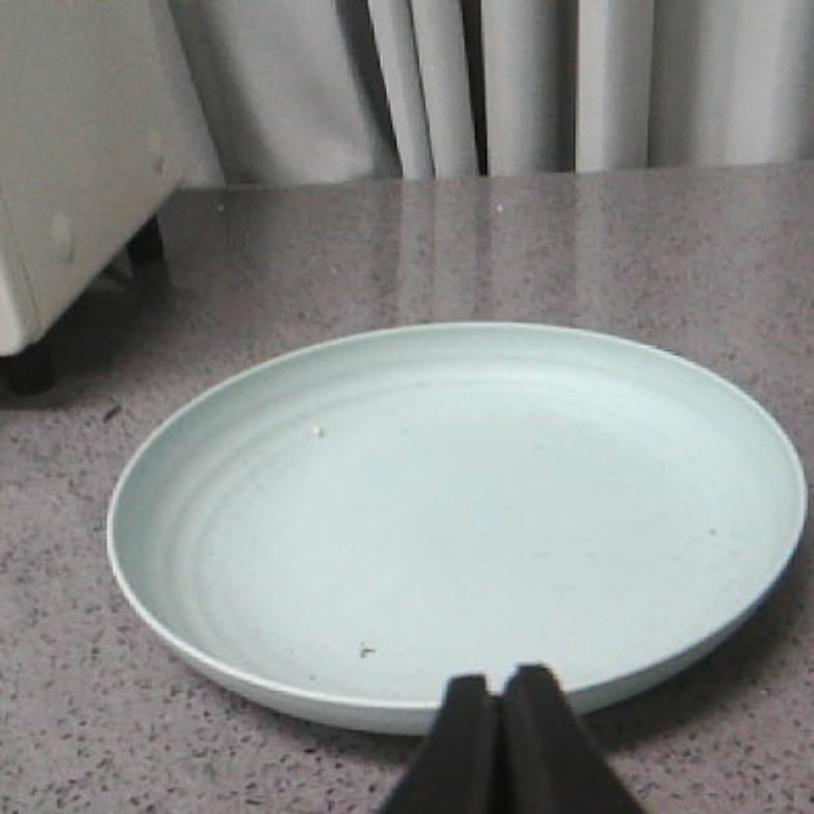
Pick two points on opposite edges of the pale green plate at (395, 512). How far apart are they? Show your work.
True span ~ 18.9 cm
Edges: (113, 570), (801, 478)
Span in the image = sqrt((801 - 113)**2 + (570 - 478)**2) = 694 px
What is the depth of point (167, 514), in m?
0.304
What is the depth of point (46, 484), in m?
0.345
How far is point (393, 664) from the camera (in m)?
0.261
